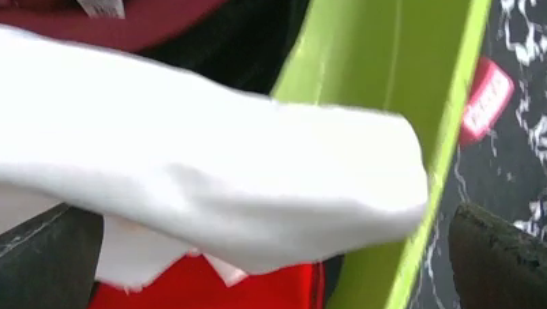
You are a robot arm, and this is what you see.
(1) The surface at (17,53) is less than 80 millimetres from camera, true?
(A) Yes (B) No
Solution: (B) No
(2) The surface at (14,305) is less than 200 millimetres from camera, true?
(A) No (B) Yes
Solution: (B) Yes
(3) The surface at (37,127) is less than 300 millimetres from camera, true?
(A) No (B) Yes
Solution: (B) Yes
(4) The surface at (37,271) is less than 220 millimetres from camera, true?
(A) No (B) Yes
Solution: (B) Yes
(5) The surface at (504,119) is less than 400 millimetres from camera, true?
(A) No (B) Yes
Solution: (B) Yes
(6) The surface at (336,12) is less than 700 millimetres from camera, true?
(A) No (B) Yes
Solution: (B) Yes
